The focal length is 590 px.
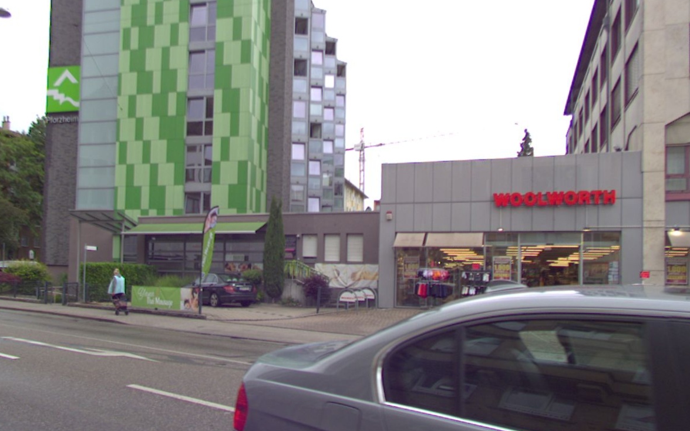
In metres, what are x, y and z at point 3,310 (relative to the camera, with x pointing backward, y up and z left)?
(-22.62, -3.80, 14.16)

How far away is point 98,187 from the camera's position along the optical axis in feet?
109

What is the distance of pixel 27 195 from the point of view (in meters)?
61.1

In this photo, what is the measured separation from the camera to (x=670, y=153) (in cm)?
2197

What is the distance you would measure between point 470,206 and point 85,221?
19.7 meters

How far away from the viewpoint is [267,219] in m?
28.2

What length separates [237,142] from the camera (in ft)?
105

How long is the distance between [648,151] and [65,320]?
20764 millimetres

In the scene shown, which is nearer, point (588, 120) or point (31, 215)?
point (588, 120)

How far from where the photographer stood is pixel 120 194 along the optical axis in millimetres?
32713

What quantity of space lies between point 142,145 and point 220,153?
189 inches

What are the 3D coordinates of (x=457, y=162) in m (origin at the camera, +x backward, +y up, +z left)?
(-23.36, 1.92, -4.24)

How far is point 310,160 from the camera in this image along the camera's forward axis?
4284 centimetres

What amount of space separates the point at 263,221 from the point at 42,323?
1299 centimetres

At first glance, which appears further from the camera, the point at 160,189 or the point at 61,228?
the point at 61,228

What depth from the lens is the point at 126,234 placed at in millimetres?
28126

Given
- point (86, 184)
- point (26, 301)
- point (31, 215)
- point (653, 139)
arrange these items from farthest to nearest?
point (31, 215), point (86, 184), point (26, 301), point (653, 139)

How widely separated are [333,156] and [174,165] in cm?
1791

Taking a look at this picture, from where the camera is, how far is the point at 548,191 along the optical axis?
22.3 m

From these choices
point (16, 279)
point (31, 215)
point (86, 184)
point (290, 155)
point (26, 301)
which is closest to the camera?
point (26, 301)

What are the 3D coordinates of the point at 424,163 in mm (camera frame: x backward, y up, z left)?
(-23720, 1964, -3024)

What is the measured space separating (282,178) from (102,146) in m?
10.8

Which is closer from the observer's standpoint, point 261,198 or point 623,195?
point 623,195
